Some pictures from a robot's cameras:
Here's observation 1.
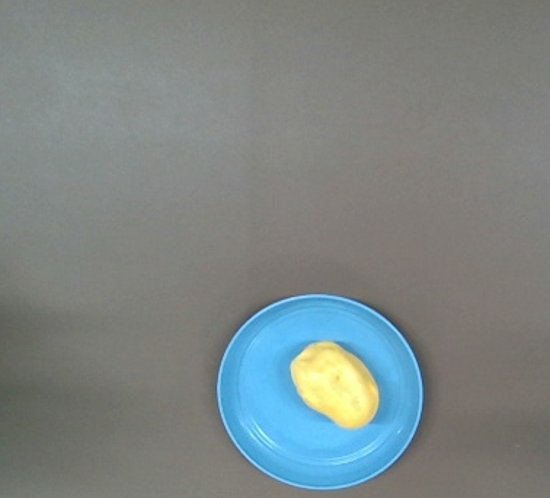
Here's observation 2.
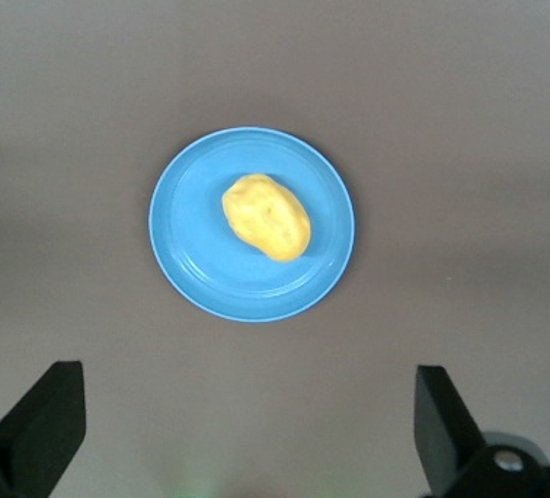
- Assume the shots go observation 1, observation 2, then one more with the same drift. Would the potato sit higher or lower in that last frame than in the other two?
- higher
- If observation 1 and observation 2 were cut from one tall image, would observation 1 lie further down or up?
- up
